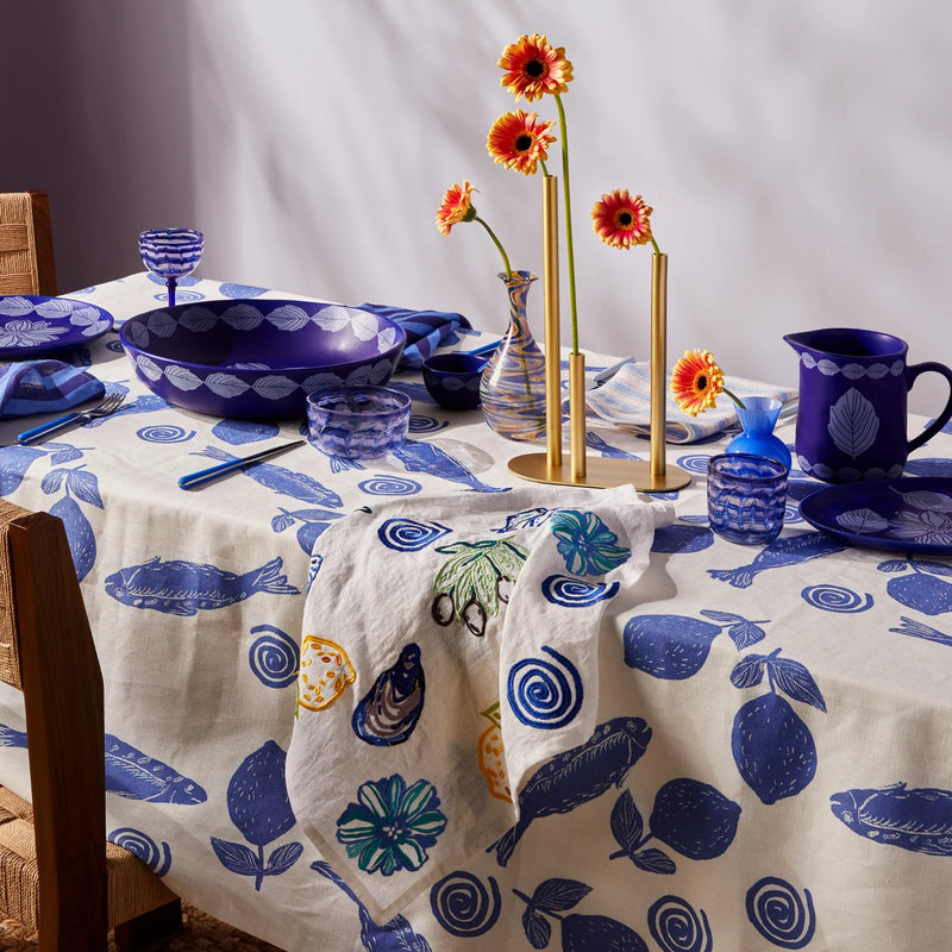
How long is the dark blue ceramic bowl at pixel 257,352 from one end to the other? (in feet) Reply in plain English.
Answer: Estimated 1.3 feet.
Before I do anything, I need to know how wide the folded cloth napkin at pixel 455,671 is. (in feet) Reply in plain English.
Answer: I'd put it at 1.5 feet.
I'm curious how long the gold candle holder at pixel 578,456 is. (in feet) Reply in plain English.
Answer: I'd put the gold candle holder at pixel 578,456 at 1.2 feet.
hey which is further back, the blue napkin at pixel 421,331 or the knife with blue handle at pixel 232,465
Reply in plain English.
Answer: It's the blue napkin.
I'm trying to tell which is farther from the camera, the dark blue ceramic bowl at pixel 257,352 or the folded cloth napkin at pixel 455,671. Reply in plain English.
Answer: The dark blue ceramic bowl sits farther back.
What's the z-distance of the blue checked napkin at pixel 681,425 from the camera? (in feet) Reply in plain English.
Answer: Roughly 7.5 feet.
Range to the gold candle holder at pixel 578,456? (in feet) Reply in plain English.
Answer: Close to 6.9 feet.
